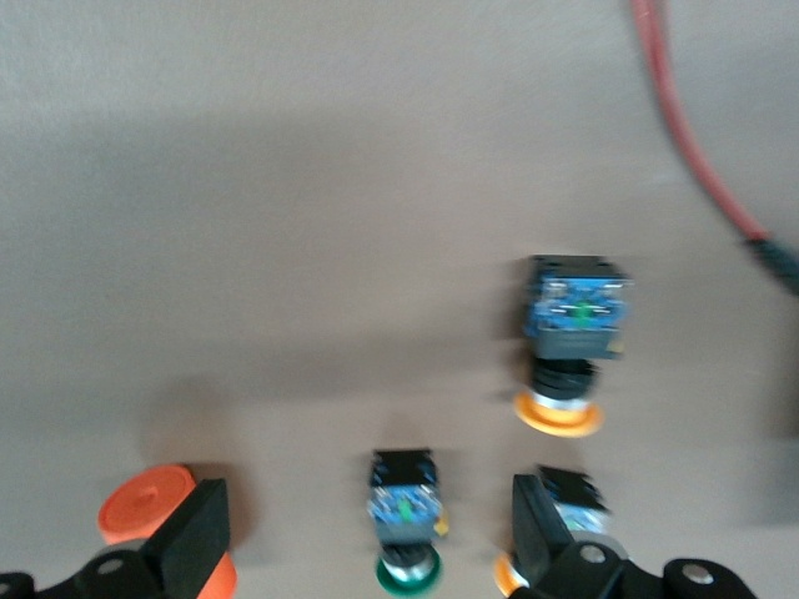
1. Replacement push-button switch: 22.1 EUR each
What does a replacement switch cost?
A replacement push-button switch costs 22.1 EUR.
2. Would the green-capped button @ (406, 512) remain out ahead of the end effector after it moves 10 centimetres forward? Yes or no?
no
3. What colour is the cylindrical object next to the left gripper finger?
Orange
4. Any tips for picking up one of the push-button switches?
Grip it gently across the sides of its rectangular body and avoid pressing on the coloured cap.
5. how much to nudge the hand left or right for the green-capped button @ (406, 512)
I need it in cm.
right: 1.2
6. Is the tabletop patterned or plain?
It's a plain grey surface with just some soft shadows on it.
